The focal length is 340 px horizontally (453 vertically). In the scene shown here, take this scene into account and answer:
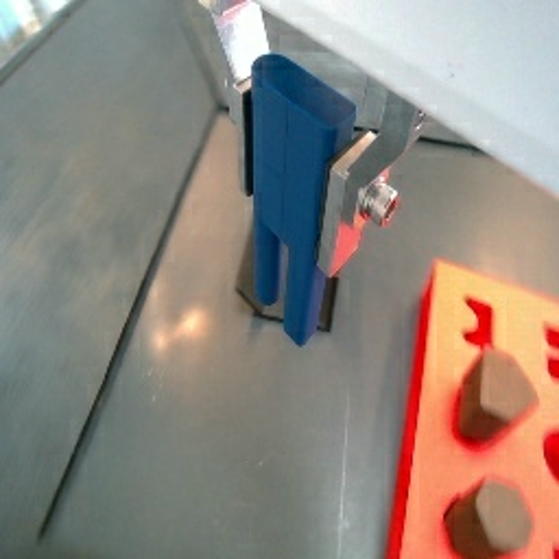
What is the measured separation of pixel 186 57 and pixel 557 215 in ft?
1.86

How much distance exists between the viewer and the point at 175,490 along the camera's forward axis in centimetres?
30.8

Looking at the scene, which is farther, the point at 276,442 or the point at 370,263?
the point at 370,263

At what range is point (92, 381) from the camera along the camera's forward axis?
341 millimetres

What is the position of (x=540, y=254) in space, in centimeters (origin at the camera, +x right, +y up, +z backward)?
(33.3, 2.6, -42.2)

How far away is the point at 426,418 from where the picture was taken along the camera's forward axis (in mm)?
281

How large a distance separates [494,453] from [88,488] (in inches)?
13.76

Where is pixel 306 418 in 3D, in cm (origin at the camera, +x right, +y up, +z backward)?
(3.3, -10.1, -33.6)

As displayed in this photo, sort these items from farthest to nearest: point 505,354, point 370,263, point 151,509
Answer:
1. point 370,263
2. point 151,509
3. point 505,354

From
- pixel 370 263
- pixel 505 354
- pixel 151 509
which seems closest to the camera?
pixel 505 354

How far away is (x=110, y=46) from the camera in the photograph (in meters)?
0.45

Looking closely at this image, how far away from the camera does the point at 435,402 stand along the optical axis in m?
0.29

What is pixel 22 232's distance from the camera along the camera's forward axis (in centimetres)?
33.1

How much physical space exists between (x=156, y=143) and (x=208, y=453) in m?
0.32

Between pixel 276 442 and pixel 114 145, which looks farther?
pixel 114 145

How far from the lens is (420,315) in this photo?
384 mm

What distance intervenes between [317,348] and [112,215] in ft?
0.86

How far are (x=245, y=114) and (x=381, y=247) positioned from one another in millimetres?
337

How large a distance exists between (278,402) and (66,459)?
0.20 m

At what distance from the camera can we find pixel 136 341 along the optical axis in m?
0.38

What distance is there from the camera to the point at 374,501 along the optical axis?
0.30m

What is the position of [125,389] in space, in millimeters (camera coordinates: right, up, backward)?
(-153, -84, -354)
